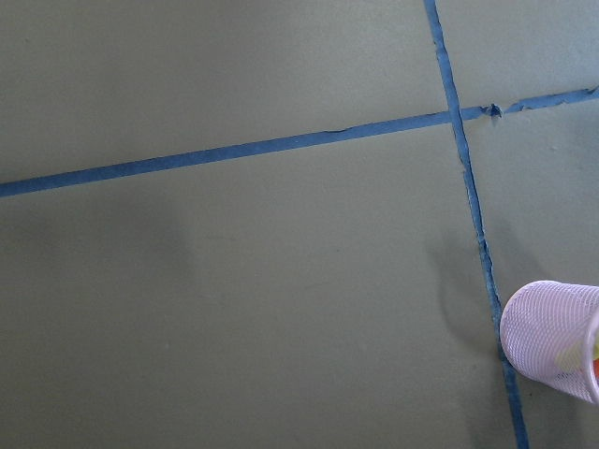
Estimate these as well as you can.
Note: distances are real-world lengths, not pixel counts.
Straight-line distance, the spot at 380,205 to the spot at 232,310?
14.2 centimetres
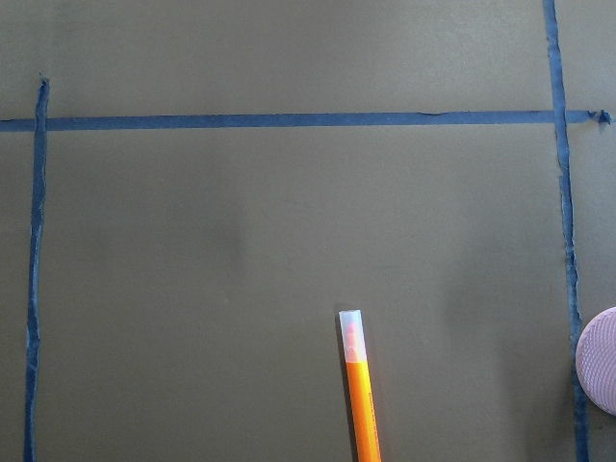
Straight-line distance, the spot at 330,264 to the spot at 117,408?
18.5 centimetres
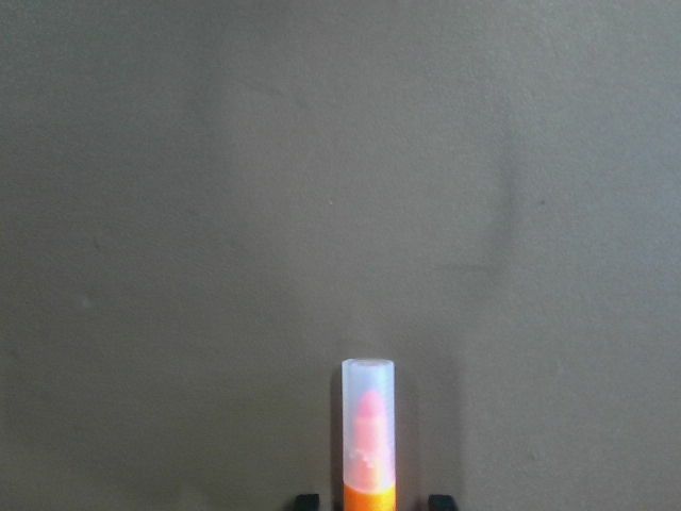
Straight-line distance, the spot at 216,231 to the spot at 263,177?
2.3 centimetres
